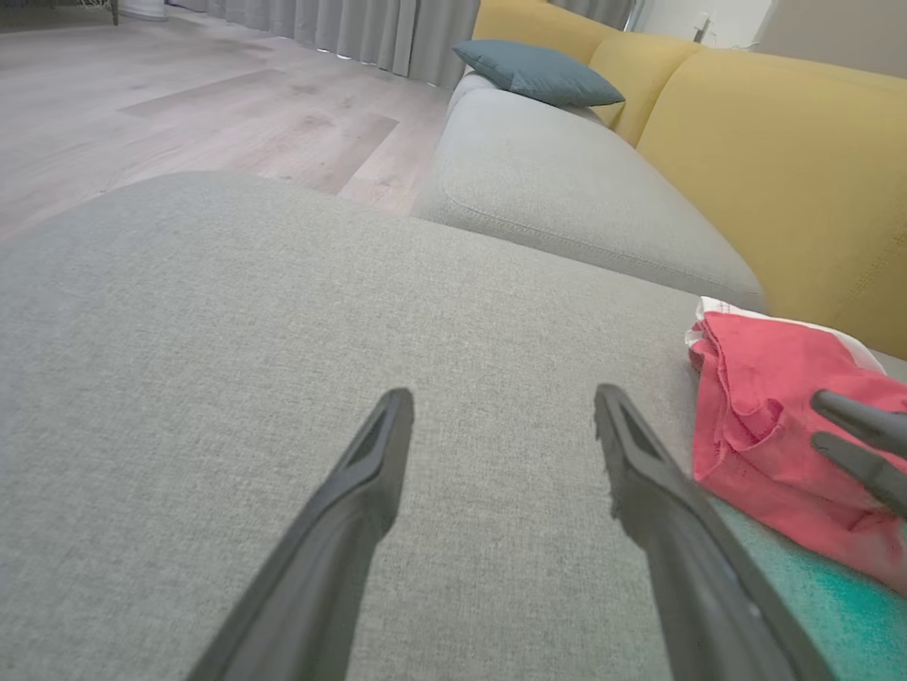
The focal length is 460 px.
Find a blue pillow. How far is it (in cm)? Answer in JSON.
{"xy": [536, 72], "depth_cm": 151.3}
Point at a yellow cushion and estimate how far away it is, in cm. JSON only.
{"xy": [898, 195], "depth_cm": 59.1}
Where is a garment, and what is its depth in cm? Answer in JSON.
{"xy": [767, 360], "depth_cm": 26.6}
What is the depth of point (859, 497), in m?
0.22
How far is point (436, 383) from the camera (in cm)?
25.0
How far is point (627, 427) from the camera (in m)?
0.09
